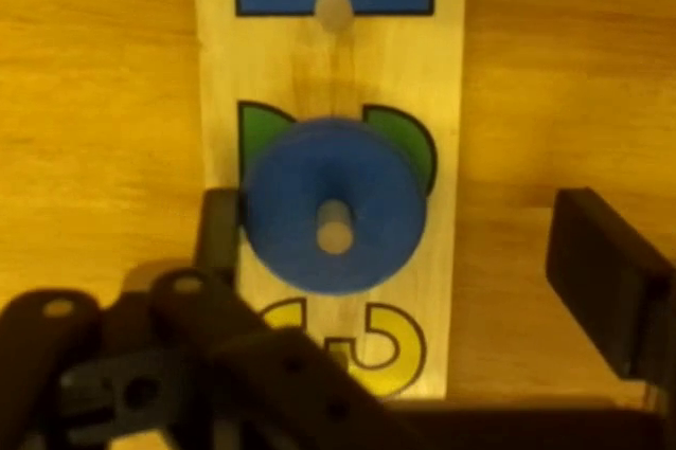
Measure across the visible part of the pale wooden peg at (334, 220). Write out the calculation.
True size ~ 1.1 cm
Opposite edges: (334, 200), (334, 254)
Apparent size = 254 - 200 = 54 px
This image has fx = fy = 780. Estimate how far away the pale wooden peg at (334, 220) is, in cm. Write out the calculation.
Depth = focal length * true size / apparent size = 780 * 1.1 / 54 = 15.9 cm
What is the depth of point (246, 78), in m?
0.172
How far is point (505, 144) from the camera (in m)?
0.174
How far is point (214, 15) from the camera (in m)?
0.168
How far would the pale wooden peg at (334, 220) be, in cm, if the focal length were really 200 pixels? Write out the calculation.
Depth = focal length * true size / apparent size = 200 * 1.1 / 54 = 4.1 cm
